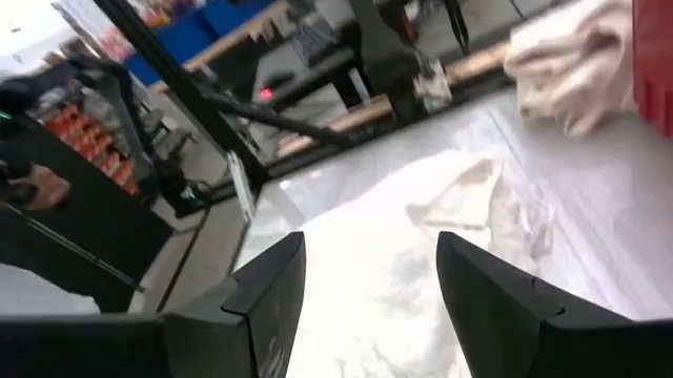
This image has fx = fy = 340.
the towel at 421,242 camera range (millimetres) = 347
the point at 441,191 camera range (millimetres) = 410
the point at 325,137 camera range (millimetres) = 732
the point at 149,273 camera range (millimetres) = 2578
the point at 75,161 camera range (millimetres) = 2498
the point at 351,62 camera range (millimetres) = 1004
